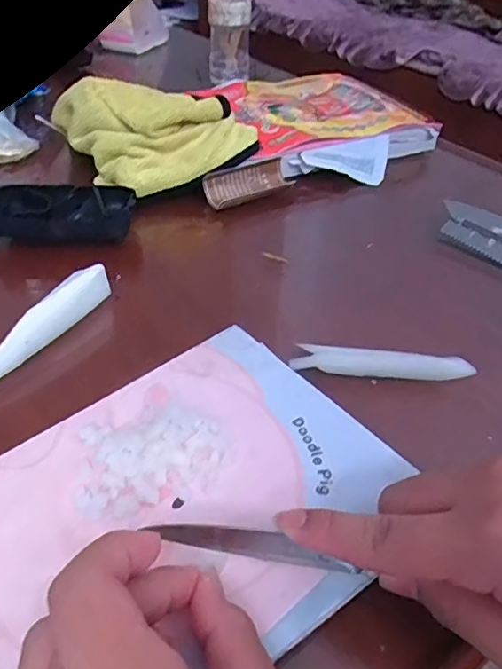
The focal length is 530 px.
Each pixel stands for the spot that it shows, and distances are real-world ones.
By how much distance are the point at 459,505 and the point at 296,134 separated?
40.3 centimetres

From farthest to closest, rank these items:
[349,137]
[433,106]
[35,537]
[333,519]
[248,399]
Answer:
[433,106]
[349,137]
[248,399]
[35,537]
[333,519]

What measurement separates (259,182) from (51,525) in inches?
13.65

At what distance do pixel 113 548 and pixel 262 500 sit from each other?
91 mm

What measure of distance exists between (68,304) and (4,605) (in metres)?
0.179

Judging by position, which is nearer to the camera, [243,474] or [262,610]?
[262,610]

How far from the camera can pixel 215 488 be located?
251 millimetres

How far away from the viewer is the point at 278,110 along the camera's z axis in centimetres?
54.4

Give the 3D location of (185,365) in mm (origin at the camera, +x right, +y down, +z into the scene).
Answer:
(-37, 18, 306)

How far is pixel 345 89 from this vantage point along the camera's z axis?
59.9 centimetres

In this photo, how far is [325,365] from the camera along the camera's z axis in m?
0.320

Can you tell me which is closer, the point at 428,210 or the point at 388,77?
the point at 428,210

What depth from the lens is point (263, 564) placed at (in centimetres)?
22.2

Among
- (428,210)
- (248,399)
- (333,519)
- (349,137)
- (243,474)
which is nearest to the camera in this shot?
(333,519)

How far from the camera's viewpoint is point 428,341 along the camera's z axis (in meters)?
0.380

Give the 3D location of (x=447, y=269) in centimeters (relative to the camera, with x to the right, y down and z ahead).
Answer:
(15.5, -5.1, 41.8)

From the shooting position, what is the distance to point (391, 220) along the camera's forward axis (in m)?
0.451

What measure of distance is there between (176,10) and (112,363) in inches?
66.21

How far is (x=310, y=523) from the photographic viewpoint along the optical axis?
8.12 inches

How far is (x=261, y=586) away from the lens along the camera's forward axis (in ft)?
0.715

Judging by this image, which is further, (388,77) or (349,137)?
(388,77)

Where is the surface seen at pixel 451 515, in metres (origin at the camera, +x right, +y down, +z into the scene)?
(0.071, 0.064, 0.187)

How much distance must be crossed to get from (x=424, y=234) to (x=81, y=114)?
0.313 meters
